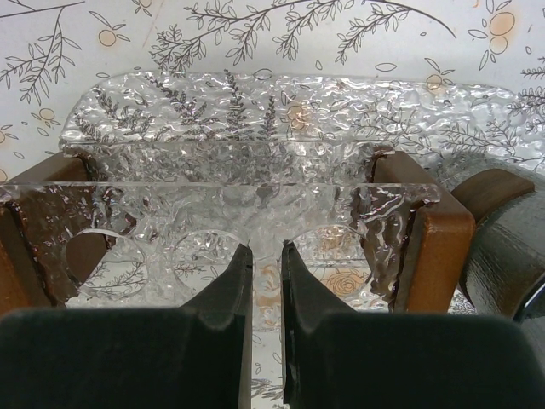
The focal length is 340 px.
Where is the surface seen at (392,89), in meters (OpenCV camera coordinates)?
(0.066, -0.066, 0.184)

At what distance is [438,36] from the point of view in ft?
0.576

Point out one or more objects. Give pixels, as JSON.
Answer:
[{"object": "clear tray", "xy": [256, 102]}]

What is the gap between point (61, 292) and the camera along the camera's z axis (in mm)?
142

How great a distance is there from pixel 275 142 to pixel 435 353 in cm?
16.1

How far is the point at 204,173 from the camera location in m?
0.181

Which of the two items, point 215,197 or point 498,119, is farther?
point 498,119

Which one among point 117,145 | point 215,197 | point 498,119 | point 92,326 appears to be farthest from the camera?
point 498,119

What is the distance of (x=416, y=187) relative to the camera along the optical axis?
12.4 centimetres

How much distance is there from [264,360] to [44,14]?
256 mm

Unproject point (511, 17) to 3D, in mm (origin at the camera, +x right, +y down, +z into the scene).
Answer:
(125, -100, 173)

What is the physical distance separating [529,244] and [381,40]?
12.4 cm

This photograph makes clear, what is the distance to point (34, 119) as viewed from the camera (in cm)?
18.7

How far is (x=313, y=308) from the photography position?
79mm

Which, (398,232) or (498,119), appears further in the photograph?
(498,119)

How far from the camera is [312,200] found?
12.5 centimetres

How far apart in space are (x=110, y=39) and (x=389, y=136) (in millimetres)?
161

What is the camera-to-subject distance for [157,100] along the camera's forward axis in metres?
0.184
